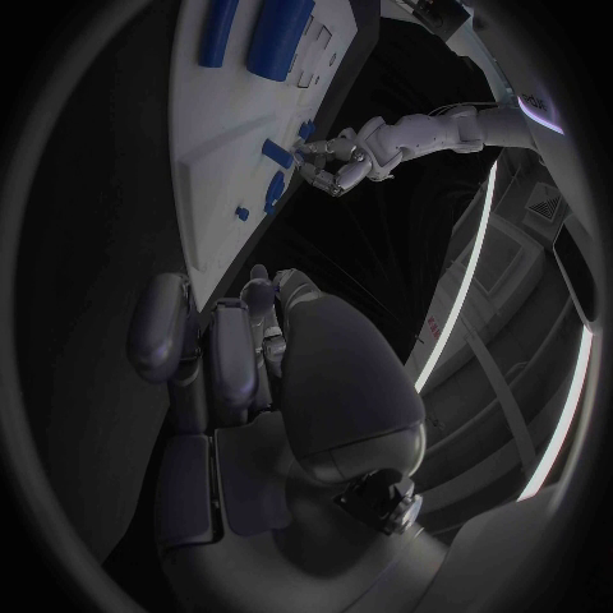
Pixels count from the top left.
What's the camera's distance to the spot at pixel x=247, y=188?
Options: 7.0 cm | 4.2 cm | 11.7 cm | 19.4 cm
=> 19.4 cm
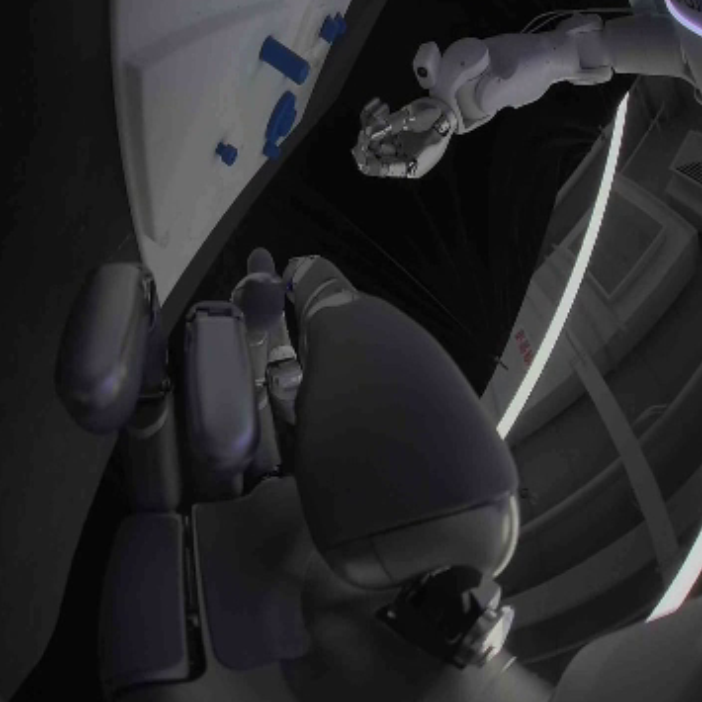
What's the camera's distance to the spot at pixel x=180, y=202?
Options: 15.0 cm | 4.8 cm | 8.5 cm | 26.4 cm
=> 15.0 cm
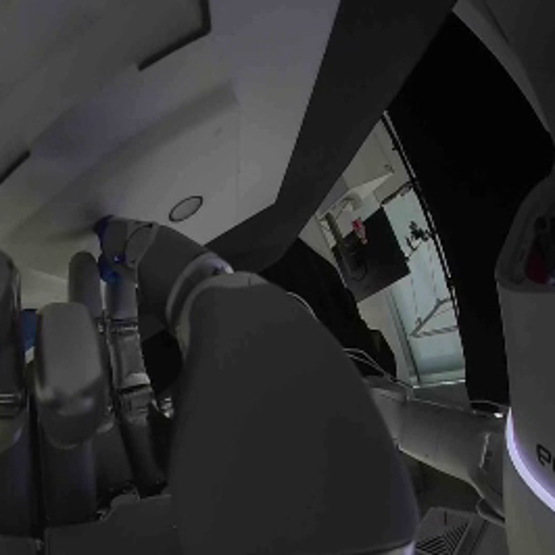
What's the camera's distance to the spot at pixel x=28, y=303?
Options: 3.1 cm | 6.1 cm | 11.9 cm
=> 11.9 cm
